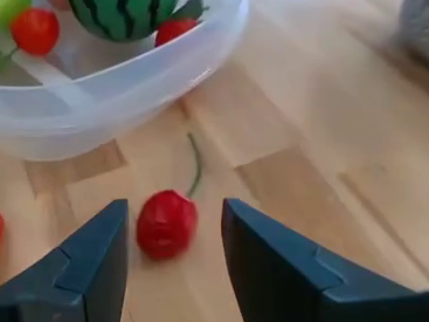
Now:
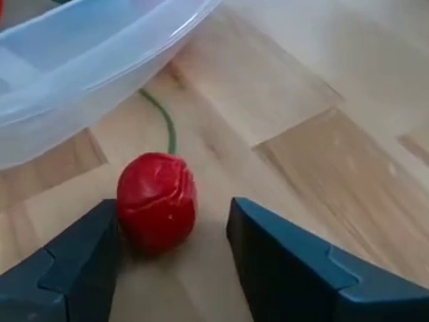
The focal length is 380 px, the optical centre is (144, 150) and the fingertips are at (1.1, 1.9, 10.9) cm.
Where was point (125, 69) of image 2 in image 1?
[151, 106]
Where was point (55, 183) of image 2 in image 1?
[88, 175]
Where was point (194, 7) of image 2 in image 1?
[207, 67]
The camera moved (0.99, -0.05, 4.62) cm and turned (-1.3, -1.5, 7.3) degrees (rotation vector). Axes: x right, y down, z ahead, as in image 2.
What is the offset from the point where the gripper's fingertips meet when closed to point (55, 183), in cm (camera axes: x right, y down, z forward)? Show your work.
In image 1: (88, 175)
Lens distortion: small
With the camera's turn undone = (88, 175) rotated by (1.3, 1.5, -7.3) degrees = (101, 173)
Shift in x = 101 - 55 = 46 px
Pixels from centre = 101 - 144 = -43 px
Depth = (focal length · move right - pixels from centre · move ahead) / shift = (380 · 0.99 - (-43) · 4.62) / 46 = (376.2 - (-198.66)) / 46 = 574.86 / 46 = 12.5 cm
Right of the camera = (x - centre x) · depth / focal length = (55 - 144) · 12.5 / 380 = -2.9 cm
Down from the camera = (y - centre y) · depth / focal length = (183 - 150) · 12.5 / 380 = 1.1 cm
Offset = (right, down, depth) - fingertips = (-2.9, 1.1, 12.5) - (1.1, 1.9, 10.9) = (-4.0, -0.8, 1.6) cm
Is that point where the fingertips would close? no
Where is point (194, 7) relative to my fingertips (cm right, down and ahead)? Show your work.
In image 1: (207, 67)
Lens distortion: small
With the camera's turn undone = (207, 67) rotated by (1.3, 1.5, -7.3) degrees = (206, 50)
Shift in y = 50 - 7 = 43 px
Pixels from centre = 50 - 150 = -100 px
Depth = (focal length · move down - pixels from centre · move ahead) / shift = (380 · (-0.05) - (-100) · 4.62) / 43 = (-19 - (-462)) / 43 = 443 / 43 = 10.3 cm
Right of the camera = (x - centre x) · depth / focal length = (194 - 144) · 10.3 / 380 = 1.4 cm
Down from the camera = (y - centre y) · depth / focal length = (7 - 150) · 10.3 / 380 = -3.9 cm
Offset = (right, down, depth) - fingertips = (1.4, -3.9, 10.3) - (1.1, 1.9, 10.9) = (0.3, -5.8, -0.6) cm
Is that point where the fingertips would close? no
